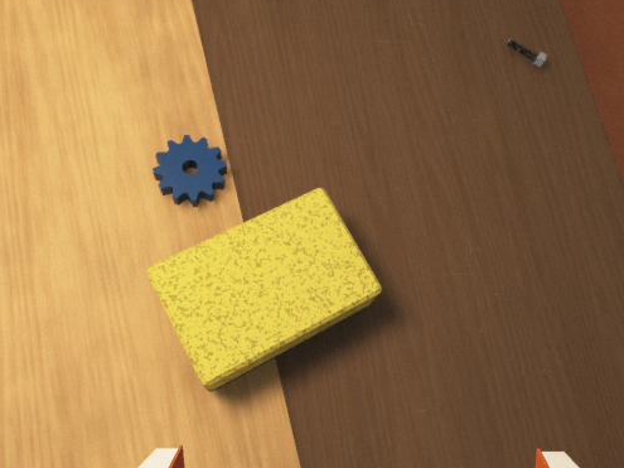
Checking alignment with the gear at (185,160): does the arm go left or right? -> Left, that's it.
from the fingertips, is the bolt at (528,53) under 7.6 inches away
Yes or no? -> no
State the lateral offset of the sponge at (264,288) with respect to the gripper tips. No need to be exact. -> 2 inches left, approximately.
how much to nudge the hand left or right for the spot at (274,222)
No need to be exact. -> About 2 inches left.
distance camera the sponge at (264,288)
No need to be exact. -> About 12 inches.
